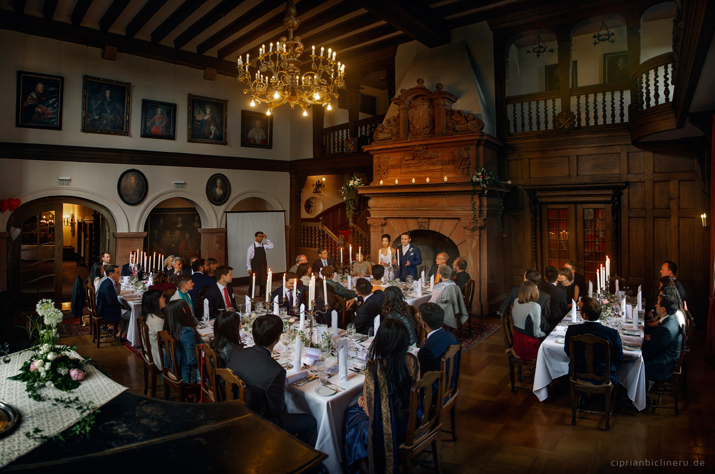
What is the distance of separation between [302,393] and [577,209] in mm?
7805

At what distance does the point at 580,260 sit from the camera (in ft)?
30.4

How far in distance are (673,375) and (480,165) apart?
5.37 m

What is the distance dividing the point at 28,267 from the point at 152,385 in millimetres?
7669

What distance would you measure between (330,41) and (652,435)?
1029cm

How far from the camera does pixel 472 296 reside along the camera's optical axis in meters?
7.85

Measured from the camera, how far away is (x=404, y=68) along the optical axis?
11.1 m

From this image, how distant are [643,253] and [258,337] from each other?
8173 millimetres

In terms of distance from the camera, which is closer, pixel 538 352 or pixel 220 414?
pixel 220 414

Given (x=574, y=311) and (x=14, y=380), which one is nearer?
(x=14, y=380)

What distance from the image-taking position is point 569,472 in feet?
12.1

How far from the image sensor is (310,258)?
48.0ft

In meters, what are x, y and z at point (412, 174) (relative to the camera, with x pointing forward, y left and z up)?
(9.92, -1.22, 1.41)

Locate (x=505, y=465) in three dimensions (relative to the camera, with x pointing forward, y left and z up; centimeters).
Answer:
(379, -127, -195)

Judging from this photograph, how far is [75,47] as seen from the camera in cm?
1023

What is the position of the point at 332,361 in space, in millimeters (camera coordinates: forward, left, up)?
(4113, 229, -1157)

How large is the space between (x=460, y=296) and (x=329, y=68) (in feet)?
13.2

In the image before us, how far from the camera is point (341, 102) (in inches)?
561

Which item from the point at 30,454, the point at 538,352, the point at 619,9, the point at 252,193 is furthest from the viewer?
the point at 252,193

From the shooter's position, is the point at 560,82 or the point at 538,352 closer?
the point at 538,352

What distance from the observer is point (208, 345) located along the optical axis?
361cm

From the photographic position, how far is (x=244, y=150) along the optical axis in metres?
13.4

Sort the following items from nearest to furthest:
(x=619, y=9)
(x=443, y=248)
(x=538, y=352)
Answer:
(x=538, y=352) → (x=619, y=9) → (x=443, y=248)
